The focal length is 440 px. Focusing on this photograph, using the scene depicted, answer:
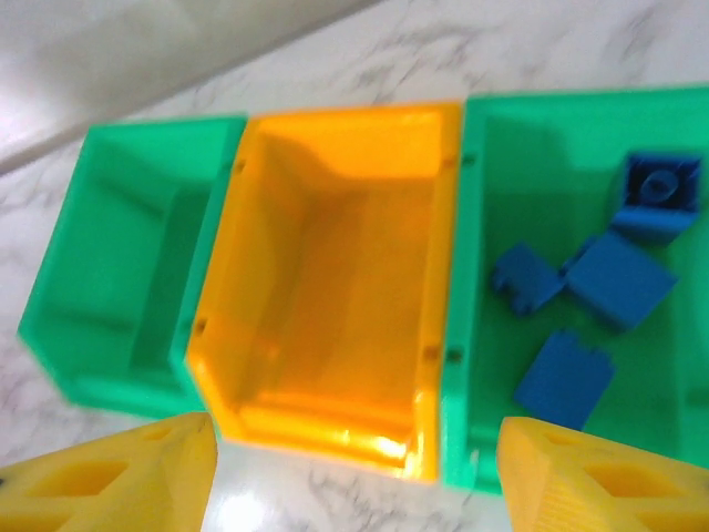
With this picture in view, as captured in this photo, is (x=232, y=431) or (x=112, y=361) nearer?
(x=232, y=431)

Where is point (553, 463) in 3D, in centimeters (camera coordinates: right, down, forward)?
(3.2, 3.1, 6.9)

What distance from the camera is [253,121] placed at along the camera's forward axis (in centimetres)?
24.5

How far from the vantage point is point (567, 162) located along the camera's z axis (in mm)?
231

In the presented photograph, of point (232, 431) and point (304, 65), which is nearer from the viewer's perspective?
point (232, 431)

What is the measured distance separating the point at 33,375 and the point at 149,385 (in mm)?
157

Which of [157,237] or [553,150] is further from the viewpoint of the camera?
[157,237]

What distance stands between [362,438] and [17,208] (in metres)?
0.400

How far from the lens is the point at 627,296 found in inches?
8.02

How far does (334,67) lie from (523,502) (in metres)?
0.336

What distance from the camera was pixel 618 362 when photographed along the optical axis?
224mm

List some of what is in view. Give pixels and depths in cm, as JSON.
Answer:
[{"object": "yellow bin", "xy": [332, 255], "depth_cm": 29.0}]

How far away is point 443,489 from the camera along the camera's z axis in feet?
0.766

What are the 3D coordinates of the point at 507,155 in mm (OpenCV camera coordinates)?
(82, -61, 232)

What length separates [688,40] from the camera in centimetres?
26.7

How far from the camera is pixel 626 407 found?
8.55 inches

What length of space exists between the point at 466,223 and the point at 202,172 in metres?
0.206

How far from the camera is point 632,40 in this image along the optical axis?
27.8cm
